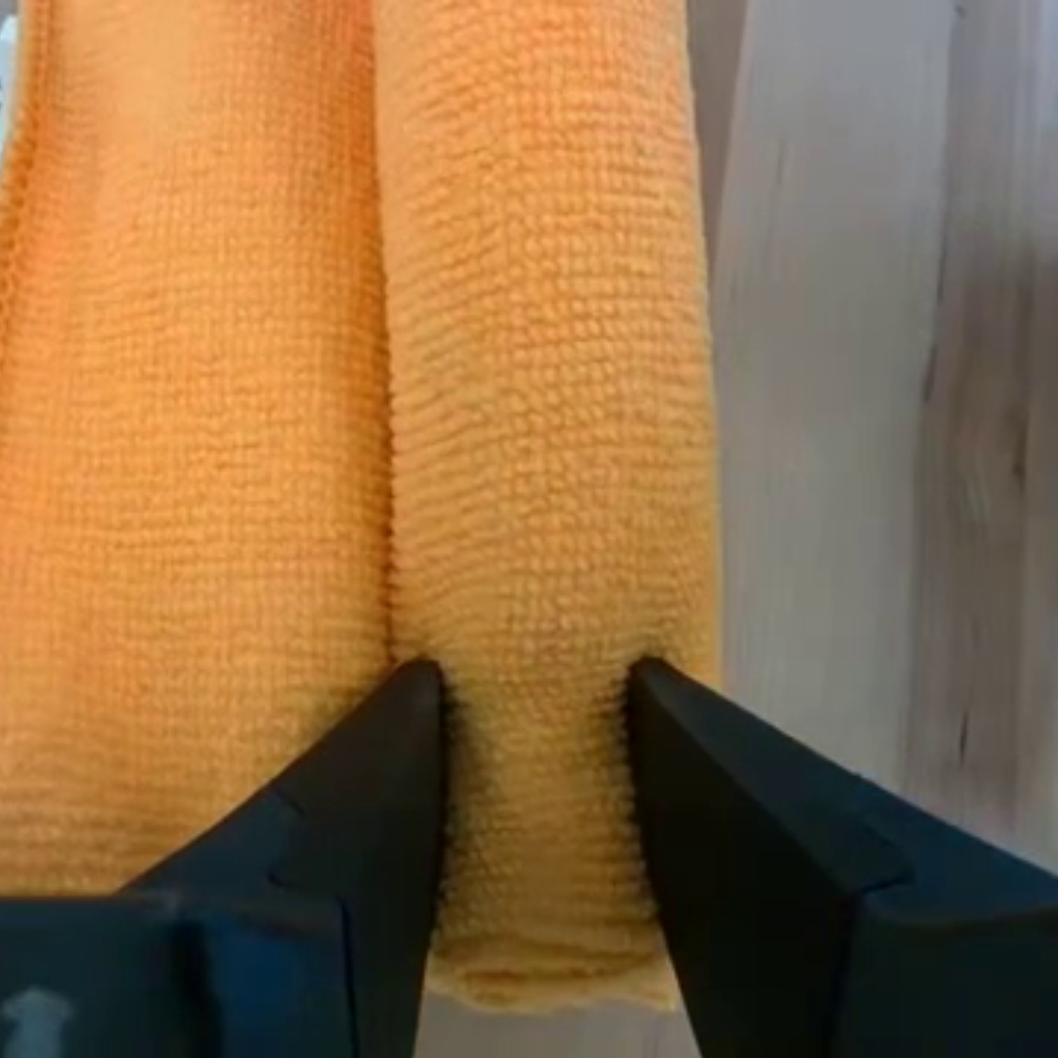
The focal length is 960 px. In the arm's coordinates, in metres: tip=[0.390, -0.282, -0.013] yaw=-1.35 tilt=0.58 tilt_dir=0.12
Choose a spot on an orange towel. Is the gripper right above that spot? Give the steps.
Orange towel: pixel (487, 414)
Spot straight below the gripper: (523, 707)
Error right in the image ≈ -0.006 m
Error up in the image ≈ 0.030 m
Image right, in the arm's axes = (cos(yaw), sin(yaw)) = (cos(-1.35), sin(-1.35)) = (0.219, -0.976)
Image up, in the arm's axes = (-sin(yaw), cos(yaw)) = (0.976, 0.219)
Move = error right × image right + error up × image up = -0.006 × (0.219, -0.976) + 0.030 × (0.976, 0.219) = (0.028, 0.012) m
Target = tip + move = (0.390, -0.282) + (0.028, 0.012) = (0.418, -0.270) m
Length of the move = √(0.028² + 0.012²) = 0.030 m
Lined up (within 0.02 m)? 0.030 ≥ 0.02, so no
